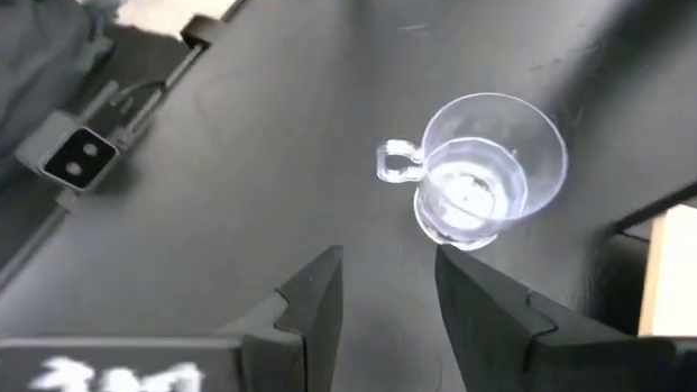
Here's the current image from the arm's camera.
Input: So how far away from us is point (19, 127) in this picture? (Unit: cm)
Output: 54.6 centimeters
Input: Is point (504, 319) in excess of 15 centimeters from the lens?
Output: no
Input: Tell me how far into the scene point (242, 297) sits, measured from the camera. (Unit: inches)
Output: 9.9 inches
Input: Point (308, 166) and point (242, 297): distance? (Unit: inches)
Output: 4.1 inches
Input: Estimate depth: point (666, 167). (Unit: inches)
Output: 10.0 inches
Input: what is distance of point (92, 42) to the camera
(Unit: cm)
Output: 61.7 centimeters
